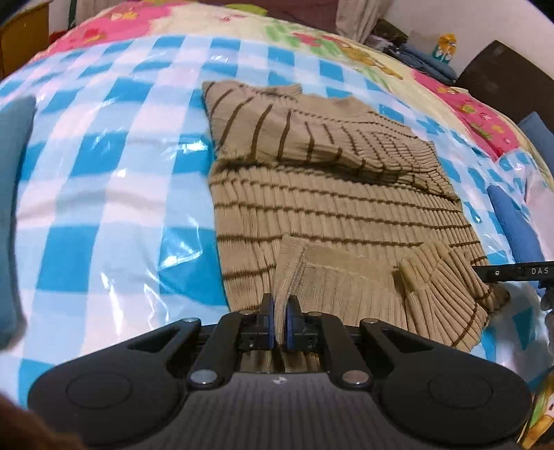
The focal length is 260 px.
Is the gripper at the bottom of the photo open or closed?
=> Nearly closed.
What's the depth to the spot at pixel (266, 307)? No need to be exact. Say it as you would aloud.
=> five inches
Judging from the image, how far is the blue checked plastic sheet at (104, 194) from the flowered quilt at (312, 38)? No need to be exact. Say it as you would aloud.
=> thirty-three inches
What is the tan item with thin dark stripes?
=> It is a piece of soft striped fabric, possibly a garment.
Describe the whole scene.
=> A tan striped piece of fabric lies partly folded on a shiny blue and white checked sheet, with colorful floral material showing around the edges. A black gripper reaches in from the bottom, and another dark gripper-like tool touches the fabric from the right. Some dark items and a small orange-yellow object can be seen in the background.
